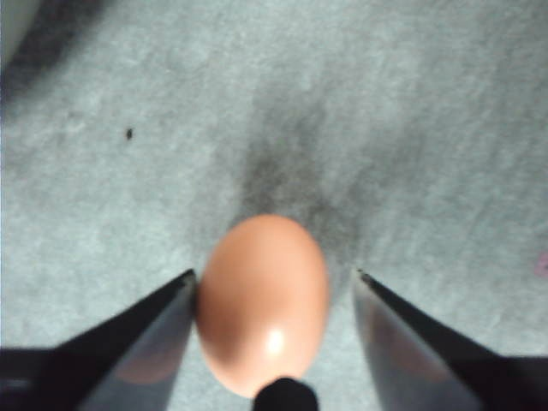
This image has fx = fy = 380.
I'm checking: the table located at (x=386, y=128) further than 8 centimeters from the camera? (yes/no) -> Yes.
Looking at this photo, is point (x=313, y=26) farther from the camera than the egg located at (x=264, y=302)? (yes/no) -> Yes.
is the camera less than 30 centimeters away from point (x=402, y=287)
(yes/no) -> Yes.
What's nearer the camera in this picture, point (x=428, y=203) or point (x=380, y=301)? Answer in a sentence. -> Point (x=380, y=301) is the nearer one.
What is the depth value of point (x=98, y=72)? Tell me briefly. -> Estimated at 14.5 centimeters.
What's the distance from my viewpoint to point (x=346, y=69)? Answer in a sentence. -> The depth is 13.6 centimeters.
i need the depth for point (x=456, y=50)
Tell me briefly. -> About 13.1 centimeters.
